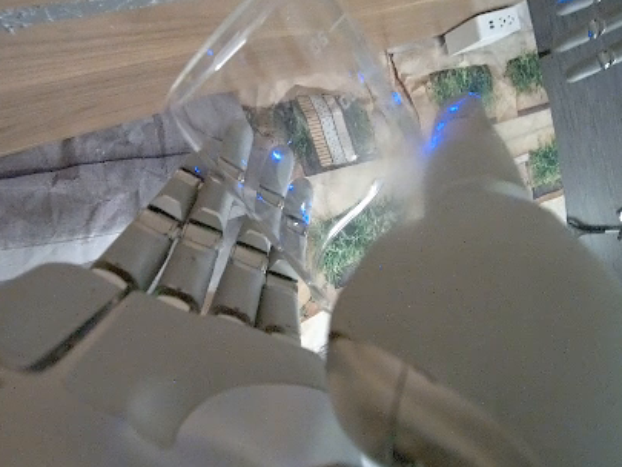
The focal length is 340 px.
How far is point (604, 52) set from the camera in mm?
353

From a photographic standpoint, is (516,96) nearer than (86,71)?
No

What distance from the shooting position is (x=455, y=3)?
586 mm

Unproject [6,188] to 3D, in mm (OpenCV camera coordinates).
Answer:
(-365, -50, 356)

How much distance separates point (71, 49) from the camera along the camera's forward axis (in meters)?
0.23

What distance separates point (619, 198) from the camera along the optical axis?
1.89m

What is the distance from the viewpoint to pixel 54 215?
1.239 ft

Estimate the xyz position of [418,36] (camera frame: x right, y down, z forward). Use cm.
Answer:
(19.7, -34.7, 69.1)

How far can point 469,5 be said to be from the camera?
0.64m

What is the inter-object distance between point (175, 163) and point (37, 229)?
19.4 cm

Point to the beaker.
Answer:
(274, 59)

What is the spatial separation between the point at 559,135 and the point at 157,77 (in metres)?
2.13

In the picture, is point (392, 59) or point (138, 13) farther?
point (392, 59)

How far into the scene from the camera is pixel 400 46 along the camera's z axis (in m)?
0.71

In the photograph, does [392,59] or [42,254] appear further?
[392,59]

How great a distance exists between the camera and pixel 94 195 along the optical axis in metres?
0.41

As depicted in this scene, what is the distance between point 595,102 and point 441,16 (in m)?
1.59

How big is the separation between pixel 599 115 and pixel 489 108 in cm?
131.0
